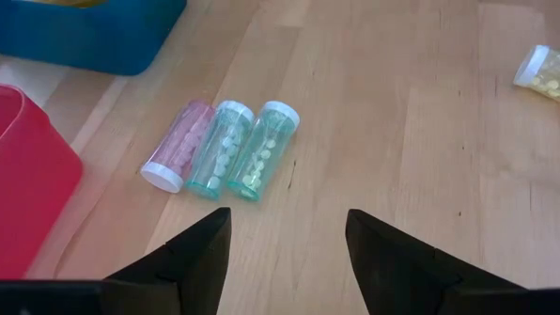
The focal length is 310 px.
where's the red bin at x=20, y=164 from the tool tip, lateral vertical and depth Left by 5.6 inches, up by 0.1 inches and forward by 2.3 inches.
For alignment with the pale round cap at x=160, y=175, what lateral step should the arm take? Left by 2.9 inches.
How far must I push the gripper forward so the fingertips line up with the pale round cap at x=160, y=175? 3.1 inches.
In this image, how far are the gripper's fingertips from the teal-tinted bottle at x=276, y=123? 4.0 inches.
